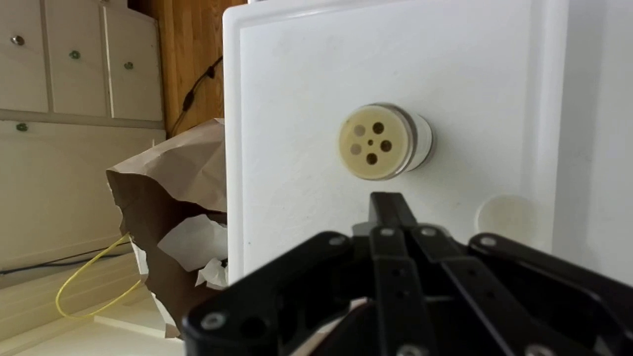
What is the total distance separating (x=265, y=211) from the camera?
35.4cm

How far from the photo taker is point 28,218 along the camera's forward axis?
1.235 m

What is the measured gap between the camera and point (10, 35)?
119.6cm

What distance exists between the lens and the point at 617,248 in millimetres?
271

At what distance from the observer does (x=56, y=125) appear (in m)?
1.321

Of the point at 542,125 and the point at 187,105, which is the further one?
the point at 187,105

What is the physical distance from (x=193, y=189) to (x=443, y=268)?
0.485 m

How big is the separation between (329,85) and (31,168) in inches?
53.82

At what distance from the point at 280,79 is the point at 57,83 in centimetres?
137.9

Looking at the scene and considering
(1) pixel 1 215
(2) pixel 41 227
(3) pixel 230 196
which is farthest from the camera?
(2) pixel 41 227

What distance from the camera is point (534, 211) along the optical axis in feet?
0.844

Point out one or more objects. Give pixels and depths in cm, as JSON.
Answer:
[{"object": "paper bag", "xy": [173, 168], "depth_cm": 54.4}]

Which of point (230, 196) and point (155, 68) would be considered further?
point (155, 68)

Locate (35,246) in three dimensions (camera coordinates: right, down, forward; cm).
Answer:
(-98.1, 23.4, 125.7)

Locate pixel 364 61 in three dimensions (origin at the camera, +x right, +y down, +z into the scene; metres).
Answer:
(0.037, -0.098, 0.300)

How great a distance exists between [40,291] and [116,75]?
0.880 m

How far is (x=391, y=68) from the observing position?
0.955 ft

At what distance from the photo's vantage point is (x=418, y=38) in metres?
0.281
